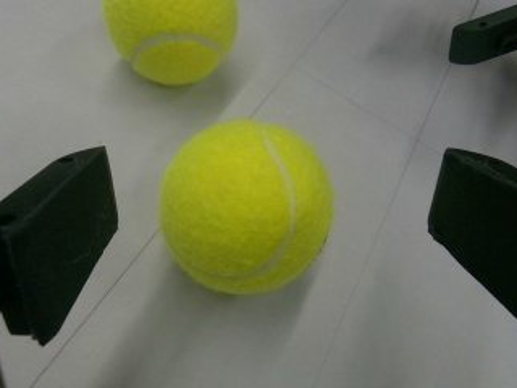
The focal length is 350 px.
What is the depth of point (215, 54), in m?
0.173
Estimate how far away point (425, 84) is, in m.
0.248
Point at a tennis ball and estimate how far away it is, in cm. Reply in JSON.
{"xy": [246, 194], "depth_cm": 10.7}
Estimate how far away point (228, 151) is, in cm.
11.3
